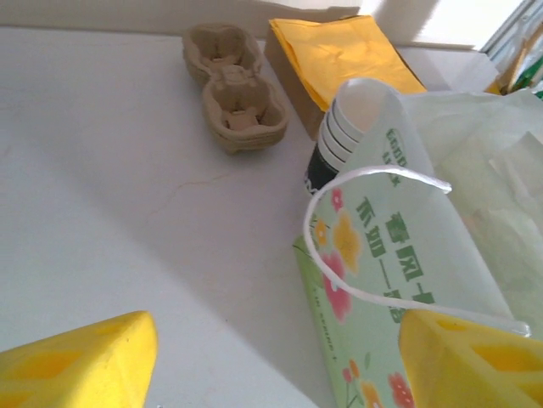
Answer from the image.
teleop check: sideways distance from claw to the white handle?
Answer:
0.103 m right
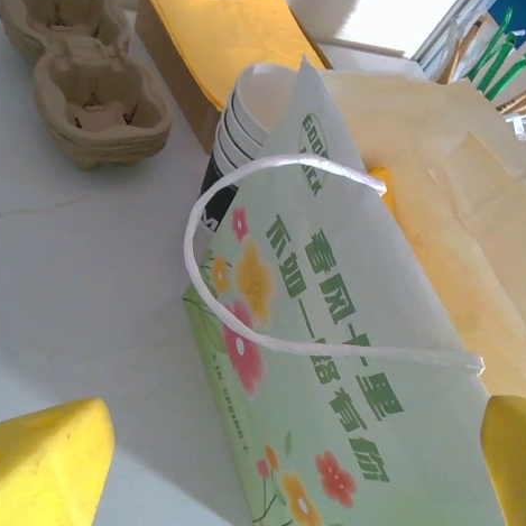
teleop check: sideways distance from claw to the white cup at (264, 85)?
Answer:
0.023 m left
